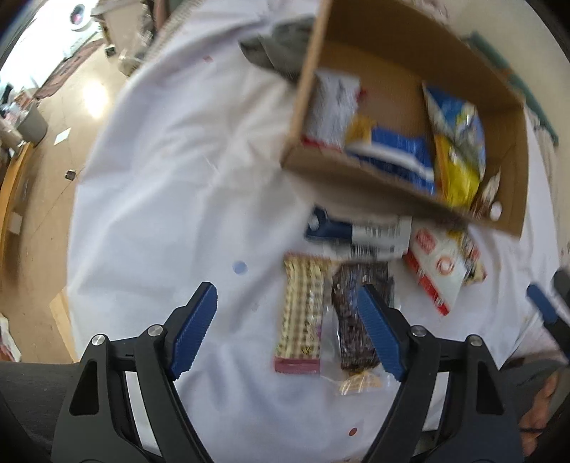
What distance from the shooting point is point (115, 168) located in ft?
0.56

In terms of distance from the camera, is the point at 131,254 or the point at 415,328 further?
the point at 131,254

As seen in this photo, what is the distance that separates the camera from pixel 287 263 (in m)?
0.17

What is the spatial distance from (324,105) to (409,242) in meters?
0.14

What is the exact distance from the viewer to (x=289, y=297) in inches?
6.23

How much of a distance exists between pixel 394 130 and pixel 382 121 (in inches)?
0.71

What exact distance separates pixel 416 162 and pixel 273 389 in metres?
0.23

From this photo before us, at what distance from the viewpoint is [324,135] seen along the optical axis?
0.17m

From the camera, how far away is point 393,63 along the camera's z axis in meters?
0.19

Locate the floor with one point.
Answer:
(42, 150)

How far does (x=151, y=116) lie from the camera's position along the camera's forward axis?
0.19 meters

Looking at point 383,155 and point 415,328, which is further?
point 383,155

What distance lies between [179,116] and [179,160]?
0.197ft

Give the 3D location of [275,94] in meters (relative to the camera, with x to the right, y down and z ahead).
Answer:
(-0.012, -0.150, 0.212)

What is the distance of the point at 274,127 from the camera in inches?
7.99

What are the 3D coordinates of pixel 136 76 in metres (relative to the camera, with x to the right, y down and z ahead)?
(-0.171, -0.174, 0.160)

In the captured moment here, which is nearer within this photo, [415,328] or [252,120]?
[415,328]

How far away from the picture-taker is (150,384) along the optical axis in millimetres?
41

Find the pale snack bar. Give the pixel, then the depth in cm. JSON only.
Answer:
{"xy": [302, 313], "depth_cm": 15.4}
